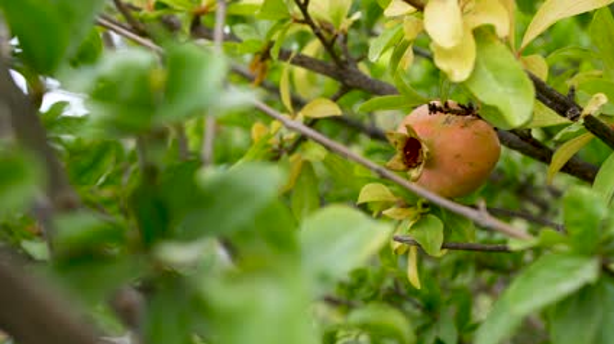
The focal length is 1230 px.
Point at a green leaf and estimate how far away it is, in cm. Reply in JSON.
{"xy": [533, 295], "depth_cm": 64.9}
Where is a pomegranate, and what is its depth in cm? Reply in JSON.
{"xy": [445, 149], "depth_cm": 91.1}
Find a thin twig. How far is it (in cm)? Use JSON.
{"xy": [396, 178], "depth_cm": 69.3}
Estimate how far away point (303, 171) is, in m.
1.09
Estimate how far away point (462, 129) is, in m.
0.91
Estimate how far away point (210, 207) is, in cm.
58.2
